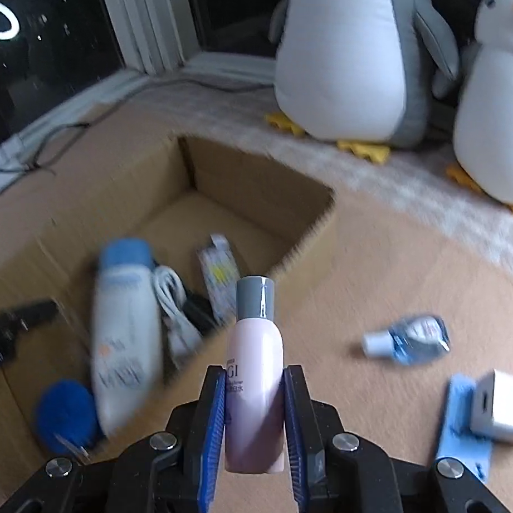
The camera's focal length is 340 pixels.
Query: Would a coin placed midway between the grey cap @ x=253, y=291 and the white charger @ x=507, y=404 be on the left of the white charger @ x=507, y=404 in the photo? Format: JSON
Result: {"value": "yes"}
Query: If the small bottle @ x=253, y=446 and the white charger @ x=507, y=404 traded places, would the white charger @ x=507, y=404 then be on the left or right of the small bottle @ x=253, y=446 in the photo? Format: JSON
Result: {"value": "left"}
